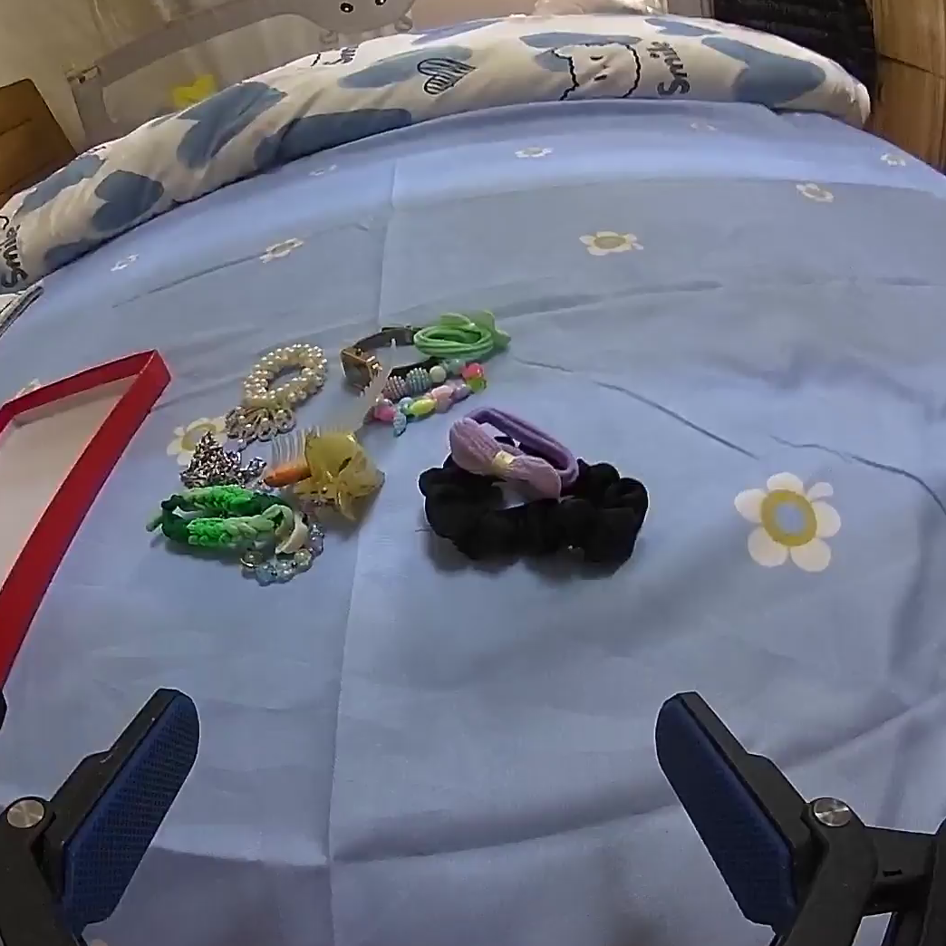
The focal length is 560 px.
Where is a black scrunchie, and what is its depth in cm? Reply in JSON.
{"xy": [594, 516], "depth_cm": 19.4}
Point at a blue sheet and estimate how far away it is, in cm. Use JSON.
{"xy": [429, 859], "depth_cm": 14.7}
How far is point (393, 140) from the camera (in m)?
0.72
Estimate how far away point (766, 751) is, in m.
0.14
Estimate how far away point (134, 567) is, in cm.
26.4
